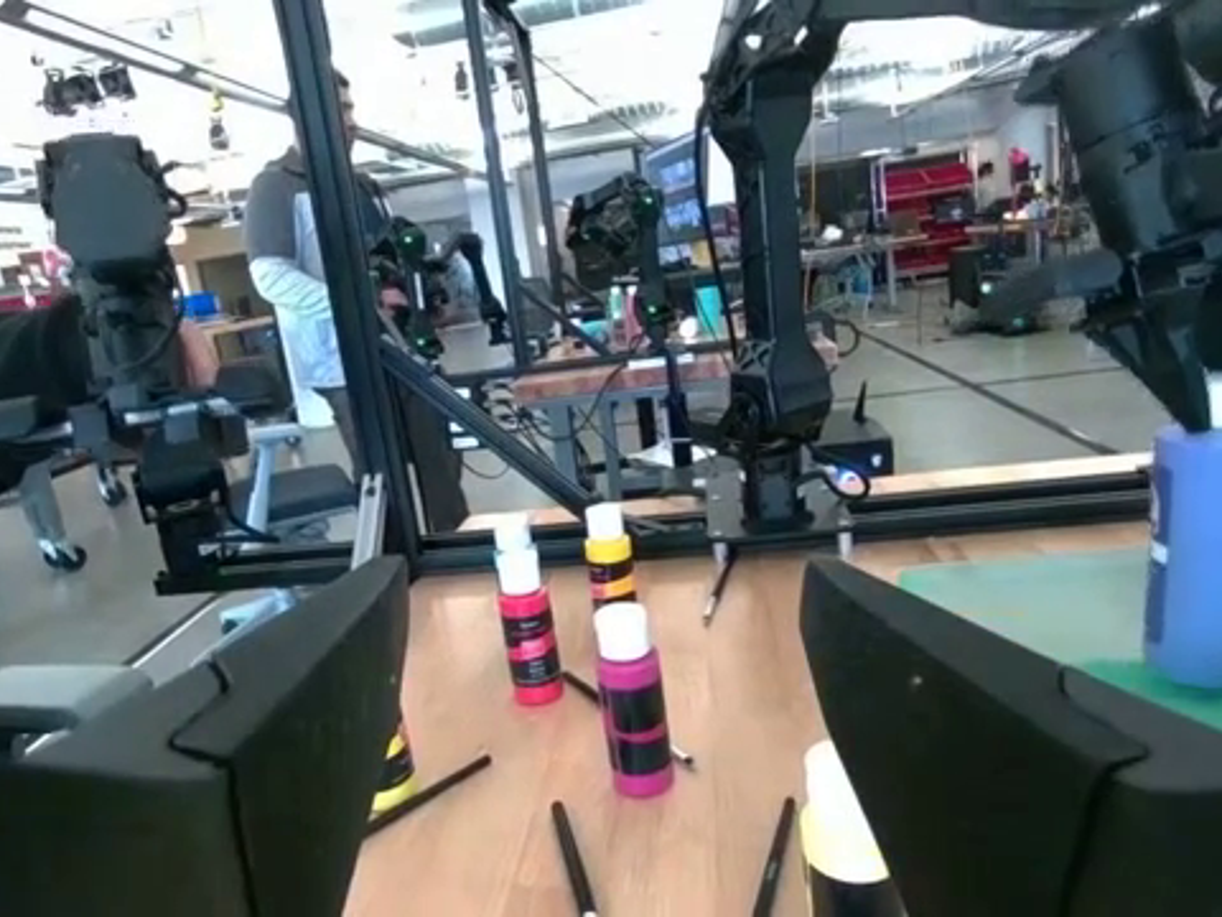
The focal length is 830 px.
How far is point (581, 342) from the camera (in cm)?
242.9
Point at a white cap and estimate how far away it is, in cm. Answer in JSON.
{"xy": [622, 620], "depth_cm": 42.6}
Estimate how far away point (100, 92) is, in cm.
477.4
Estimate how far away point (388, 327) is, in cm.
77.9
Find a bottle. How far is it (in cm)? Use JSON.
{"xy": [1215, 467], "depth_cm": 40.4}
